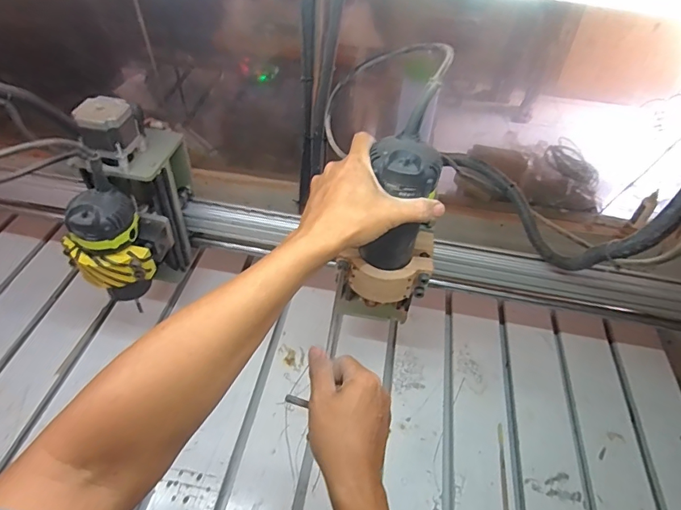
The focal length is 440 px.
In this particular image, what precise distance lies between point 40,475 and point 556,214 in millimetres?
1033

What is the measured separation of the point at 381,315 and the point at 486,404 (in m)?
0.233

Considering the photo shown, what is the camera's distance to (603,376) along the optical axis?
786 mm

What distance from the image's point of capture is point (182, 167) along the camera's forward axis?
0.673m

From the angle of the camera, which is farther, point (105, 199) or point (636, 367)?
point (636, 367)

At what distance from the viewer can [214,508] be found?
2.011 feet

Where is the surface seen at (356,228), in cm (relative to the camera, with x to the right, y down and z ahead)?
(1.5, -2.4, 40.6)

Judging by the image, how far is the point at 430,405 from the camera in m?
0.729

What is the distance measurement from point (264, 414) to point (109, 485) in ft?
1.438

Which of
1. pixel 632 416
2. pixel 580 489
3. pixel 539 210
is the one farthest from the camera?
pixel 539 210

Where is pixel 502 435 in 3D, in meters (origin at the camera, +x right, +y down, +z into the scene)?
(0.255, 0.285, 0.701)

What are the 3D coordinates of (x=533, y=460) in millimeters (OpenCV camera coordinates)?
(294, 313, 676)

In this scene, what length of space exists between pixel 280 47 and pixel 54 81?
2.611ft

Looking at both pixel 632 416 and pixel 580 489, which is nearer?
pixel 580 489

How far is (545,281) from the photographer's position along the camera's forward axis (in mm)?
685

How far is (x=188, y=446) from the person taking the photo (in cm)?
65.9

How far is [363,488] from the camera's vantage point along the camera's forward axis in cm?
35.7

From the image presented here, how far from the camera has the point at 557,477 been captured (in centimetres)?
66.1

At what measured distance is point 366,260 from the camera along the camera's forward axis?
524mm

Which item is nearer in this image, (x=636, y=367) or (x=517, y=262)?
(x=517, y=262)

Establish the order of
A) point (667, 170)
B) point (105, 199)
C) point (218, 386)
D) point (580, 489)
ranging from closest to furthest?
point (218, 386) → point (105, 199) → point (580, 489) → point (667, 170)

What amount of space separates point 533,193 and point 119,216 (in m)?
0.877

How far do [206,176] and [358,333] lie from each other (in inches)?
20.44
